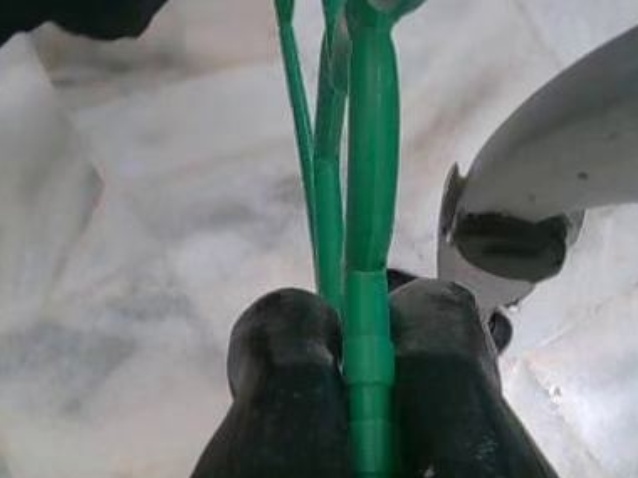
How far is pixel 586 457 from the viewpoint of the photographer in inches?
30.51

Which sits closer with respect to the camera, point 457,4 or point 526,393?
point 526,393

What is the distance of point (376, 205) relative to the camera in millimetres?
83

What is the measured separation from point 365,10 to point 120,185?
0.779 m

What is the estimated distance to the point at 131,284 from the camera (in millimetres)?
777

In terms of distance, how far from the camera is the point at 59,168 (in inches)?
32.06

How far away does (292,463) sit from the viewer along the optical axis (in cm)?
6.0

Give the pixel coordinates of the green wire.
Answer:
(373, 145)

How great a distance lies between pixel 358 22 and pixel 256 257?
2.403ft

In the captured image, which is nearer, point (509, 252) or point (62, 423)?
point (509, 252)

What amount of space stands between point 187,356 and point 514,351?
389mm

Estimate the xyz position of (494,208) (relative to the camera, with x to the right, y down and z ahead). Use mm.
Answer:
(108, -18, 421)

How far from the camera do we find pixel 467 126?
0.893 metres

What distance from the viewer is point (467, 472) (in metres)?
0.060

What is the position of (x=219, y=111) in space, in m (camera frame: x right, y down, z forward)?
(-0.125, -0.158, 0.857)

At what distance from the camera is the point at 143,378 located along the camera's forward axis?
2.444 ft

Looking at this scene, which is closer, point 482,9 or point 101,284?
point 101,284

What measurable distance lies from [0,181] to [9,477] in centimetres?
34.7
